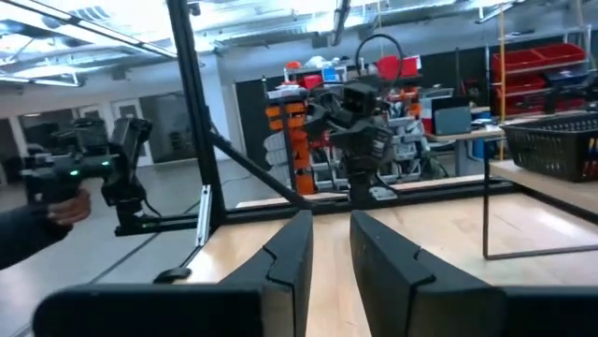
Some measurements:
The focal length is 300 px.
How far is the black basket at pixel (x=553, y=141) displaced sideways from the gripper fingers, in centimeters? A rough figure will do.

Right by 24 centimeters.

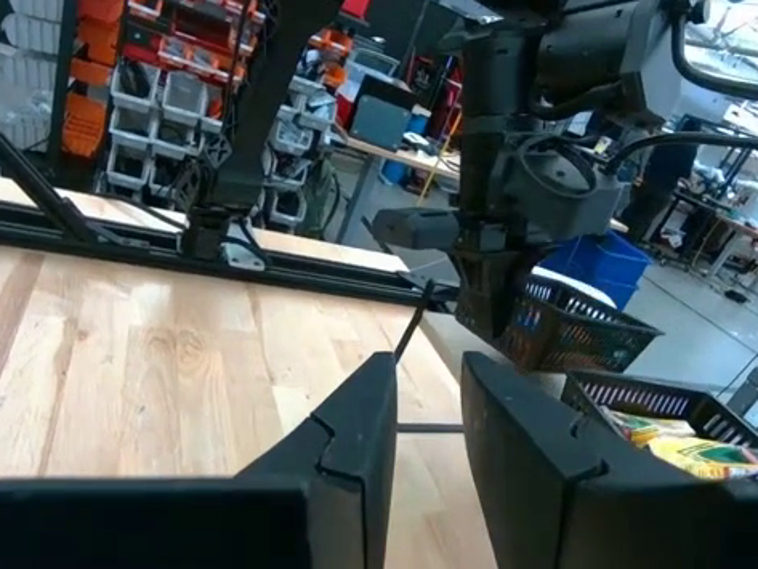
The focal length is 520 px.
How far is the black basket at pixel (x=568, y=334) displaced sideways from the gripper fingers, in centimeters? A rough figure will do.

Right by 12 centimeters.

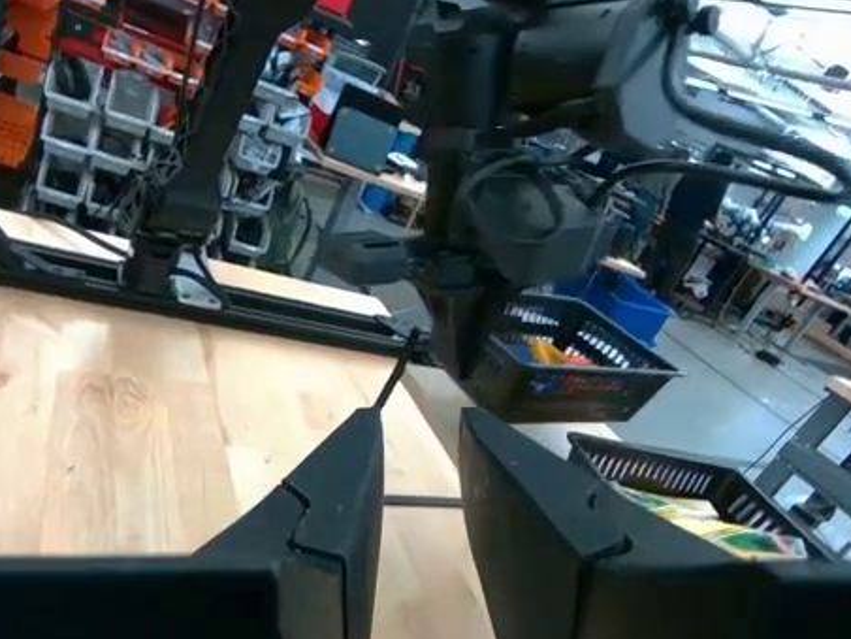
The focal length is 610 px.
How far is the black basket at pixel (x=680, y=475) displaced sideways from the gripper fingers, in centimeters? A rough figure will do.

Right by 21 centimeters.

